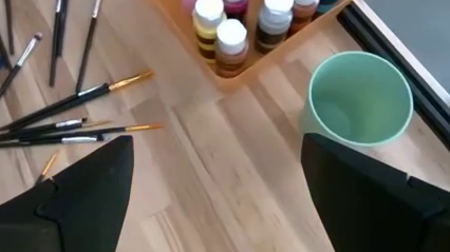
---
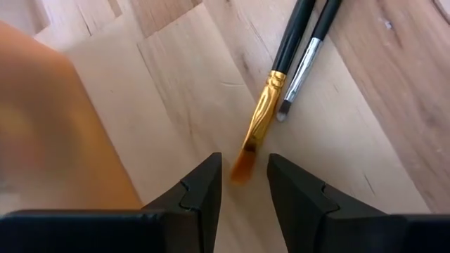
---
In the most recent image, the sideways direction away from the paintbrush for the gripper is left.
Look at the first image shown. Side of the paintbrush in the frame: left.
